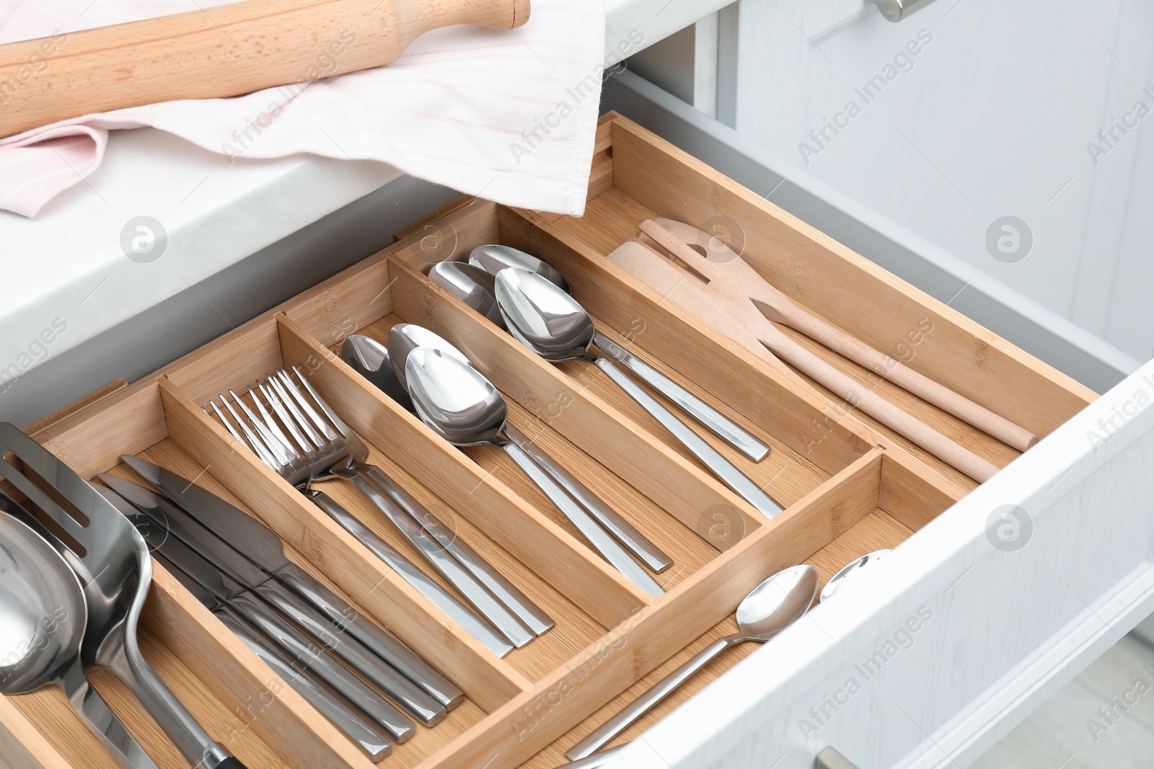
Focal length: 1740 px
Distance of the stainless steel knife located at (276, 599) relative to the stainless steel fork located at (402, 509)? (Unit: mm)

76

